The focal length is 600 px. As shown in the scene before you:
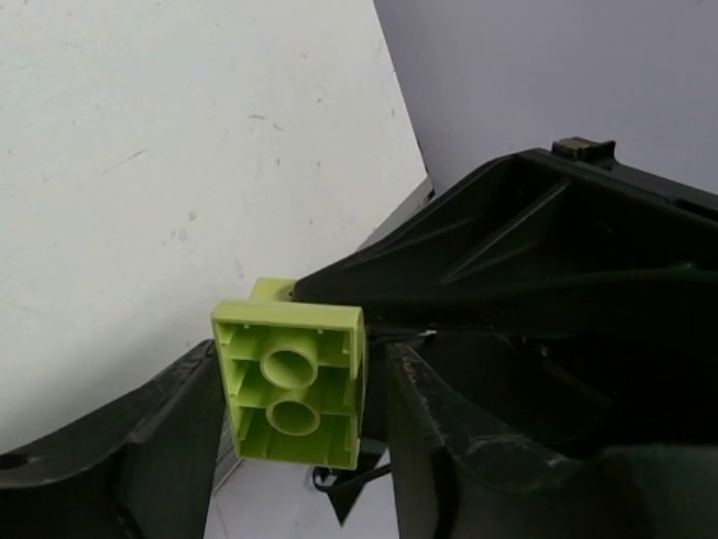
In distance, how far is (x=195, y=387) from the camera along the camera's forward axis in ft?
0.372

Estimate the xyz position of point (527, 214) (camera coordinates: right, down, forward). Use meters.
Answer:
(0.044, -0.014, 0.159)

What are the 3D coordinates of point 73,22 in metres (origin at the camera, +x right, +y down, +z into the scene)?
(-0.155, -0.135, 0.317)

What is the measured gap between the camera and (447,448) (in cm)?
8.0

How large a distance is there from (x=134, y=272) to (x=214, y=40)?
175mm

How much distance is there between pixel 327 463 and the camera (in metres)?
0.149

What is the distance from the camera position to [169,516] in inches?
3.76

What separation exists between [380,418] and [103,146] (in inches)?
9.63

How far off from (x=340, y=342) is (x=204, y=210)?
27.8cm

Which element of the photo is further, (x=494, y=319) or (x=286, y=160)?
(x=286, y=160)

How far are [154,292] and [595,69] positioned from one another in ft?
1.570

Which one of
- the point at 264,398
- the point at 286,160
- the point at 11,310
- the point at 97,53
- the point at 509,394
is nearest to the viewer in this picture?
the point at 264,398

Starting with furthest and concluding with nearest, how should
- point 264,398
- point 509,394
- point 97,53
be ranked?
point 97,53 → point 509,394 → point 264,398

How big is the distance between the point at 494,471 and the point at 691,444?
114 millimetres

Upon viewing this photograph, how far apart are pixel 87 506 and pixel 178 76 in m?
0.357

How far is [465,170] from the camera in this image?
0.702 metres

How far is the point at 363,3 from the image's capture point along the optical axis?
0.578m

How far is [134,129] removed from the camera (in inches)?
13.56

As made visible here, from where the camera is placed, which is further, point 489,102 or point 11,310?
point 489,102

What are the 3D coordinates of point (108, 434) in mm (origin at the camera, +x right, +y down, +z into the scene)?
(-36, 24, 83)

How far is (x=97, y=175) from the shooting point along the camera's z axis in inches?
12.68

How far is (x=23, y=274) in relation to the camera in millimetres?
283

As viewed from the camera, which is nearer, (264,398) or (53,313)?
(264,398)
